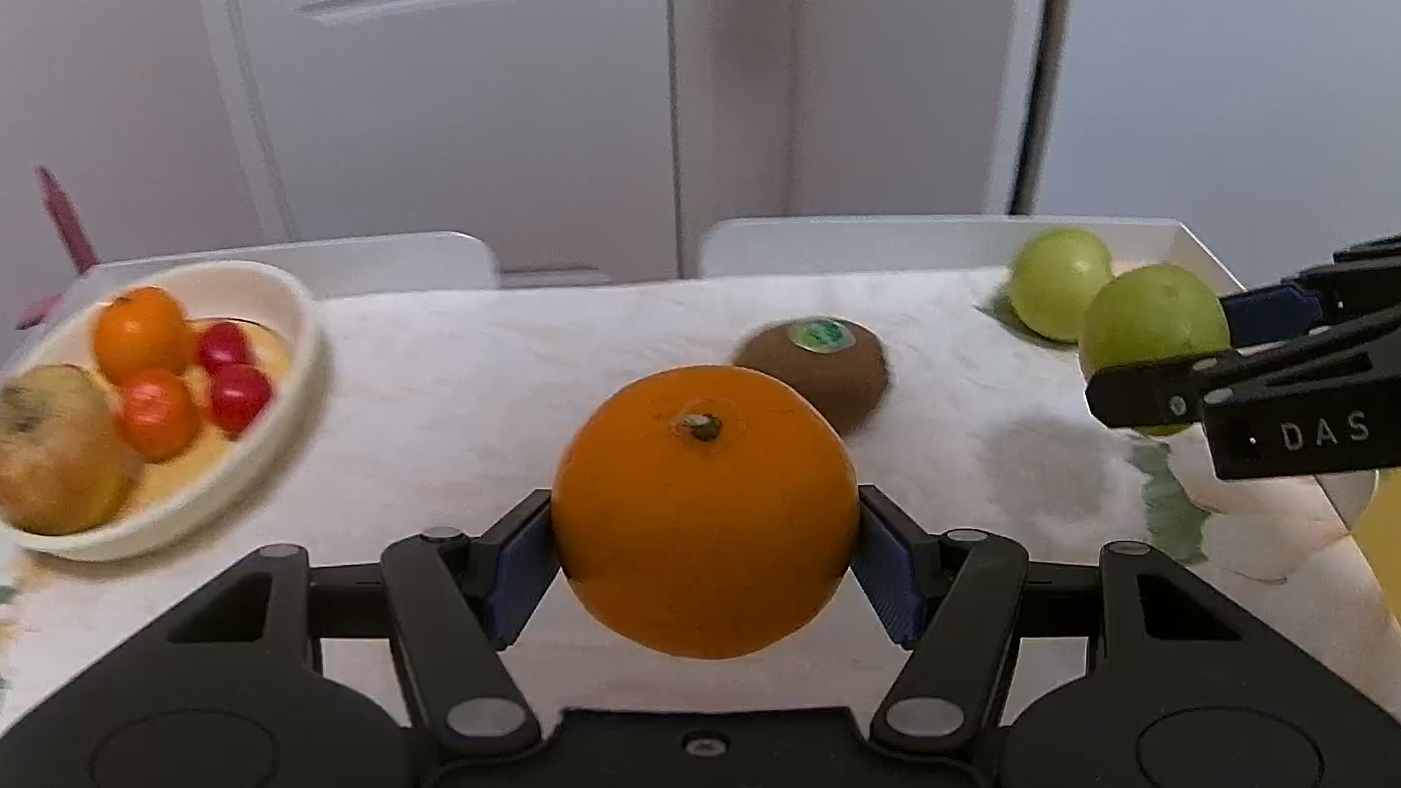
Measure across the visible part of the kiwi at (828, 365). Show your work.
Real size ≈ 5.3 cm
Edge pixels: (768, 325), (882, 400)
Size in the image = √((882 − 768)² + (400 − 325)²) = 136 px
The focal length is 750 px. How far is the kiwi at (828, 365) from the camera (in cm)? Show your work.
Distance from the camera = focal length × real size ÷ size in the image = 750 × 5.3 ÷ 136 = 29.2 cm
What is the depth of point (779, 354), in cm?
28.0
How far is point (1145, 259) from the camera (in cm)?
36.8
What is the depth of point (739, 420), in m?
0.127
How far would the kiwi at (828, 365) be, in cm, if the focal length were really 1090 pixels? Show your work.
Distance from the camera = focal length × real size ÷ size in the image = 1090 × 5.3 ÷ 136 = 42.5 cm
